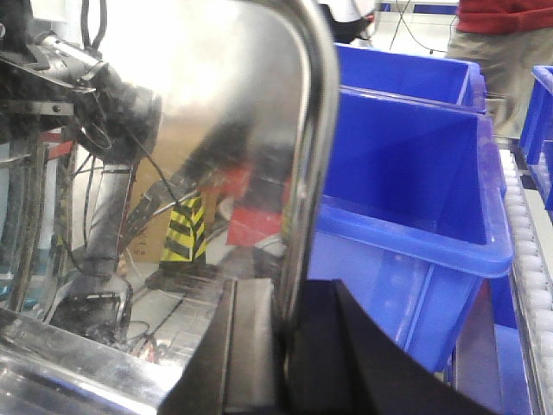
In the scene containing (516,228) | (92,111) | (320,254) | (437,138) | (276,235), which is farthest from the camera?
(516,228)

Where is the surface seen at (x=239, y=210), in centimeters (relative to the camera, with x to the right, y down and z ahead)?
(-1.6, 0.7, 17.8)

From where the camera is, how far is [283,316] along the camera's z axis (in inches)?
4.04

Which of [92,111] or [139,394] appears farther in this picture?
[139,394]

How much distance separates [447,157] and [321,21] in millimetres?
544

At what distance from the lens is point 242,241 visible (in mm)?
182

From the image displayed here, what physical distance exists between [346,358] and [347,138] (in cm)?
60.8

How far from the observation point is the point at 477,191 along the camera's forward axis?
0.353 metres

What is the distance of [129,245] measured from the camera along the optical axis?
0.940 ft

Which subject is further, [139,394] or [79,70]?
[139,394]

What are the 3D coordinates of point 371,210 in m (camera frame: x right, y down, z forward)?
(0.156, 0.028, 0.711)

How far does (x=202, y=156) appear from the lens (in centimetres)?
17.9

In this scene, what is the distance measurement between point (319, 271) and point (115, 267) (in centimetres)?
16.3

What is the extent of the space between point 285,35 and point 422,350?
33.4 cm

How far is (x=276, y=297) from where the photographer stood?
105mm

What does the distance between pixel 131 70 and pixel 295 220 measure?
121mm

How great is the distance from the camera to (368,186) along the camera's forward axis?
697 millimetres

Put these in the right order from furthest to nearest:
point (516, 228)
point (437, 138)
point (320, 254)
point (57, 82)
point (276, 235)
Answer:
point (516, 228)
point (437, 138)
point (320, 254)
point (57, 82)
point (276, 235)

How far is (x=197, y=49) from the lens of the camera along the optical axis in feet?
0.475

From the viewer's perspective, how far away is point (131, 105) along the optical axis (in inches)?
7.74

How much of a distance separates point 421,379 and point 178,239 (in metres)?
0.191

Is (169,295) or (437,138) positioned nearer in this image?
(169,295)

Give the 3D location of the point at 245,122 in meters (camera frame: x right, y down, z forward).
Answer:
(-0.011, -0.025, 0.150)
